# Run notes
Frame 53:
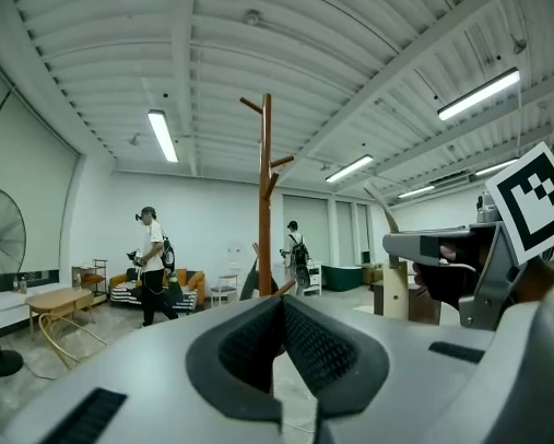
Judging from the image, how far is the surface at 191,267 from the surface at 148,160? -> 3.48 meters
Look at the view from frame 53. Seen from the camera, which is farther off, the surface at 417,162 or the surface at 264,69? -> the surface at 417,162
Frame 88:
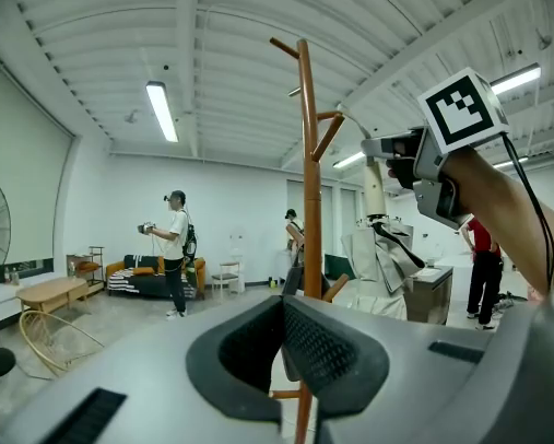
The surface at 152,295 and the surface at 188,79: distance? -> 4.98 meters
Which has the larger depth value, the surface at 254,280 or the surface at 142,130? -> the surface at 254,280
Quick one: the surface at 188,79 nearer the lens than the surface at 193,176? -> yes
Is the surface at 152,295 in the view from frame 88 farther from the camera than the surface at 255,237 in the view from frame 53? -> no
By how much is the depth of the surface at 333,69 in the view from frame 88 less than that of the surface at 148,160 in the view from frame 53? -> 2.04 meters
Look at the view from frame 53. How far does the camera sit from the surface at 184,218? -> 4.79 meters
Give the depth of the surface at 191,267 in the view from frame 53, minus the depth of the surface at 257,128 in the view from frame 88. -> 1.00 meters
